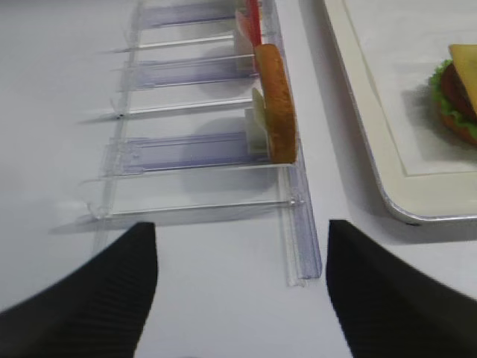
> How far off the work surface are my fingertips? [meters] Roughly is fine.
0.16m.
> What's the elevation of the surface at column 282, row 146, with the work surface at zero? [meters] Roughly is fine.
0.06m.
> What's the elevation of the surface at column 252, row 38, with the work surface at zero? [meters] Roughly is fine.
0.05m.
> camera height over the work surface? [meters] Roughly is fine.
0.28m.
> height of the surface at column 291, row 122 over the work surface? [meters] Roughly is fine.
0.08m.
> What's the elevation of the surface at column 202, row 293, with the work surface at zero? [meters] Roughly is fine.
0.00m.
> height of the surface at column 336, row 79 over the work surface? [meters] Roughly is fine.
0.00m.
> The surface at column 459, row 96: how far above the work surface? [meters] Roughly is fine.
0.03m.
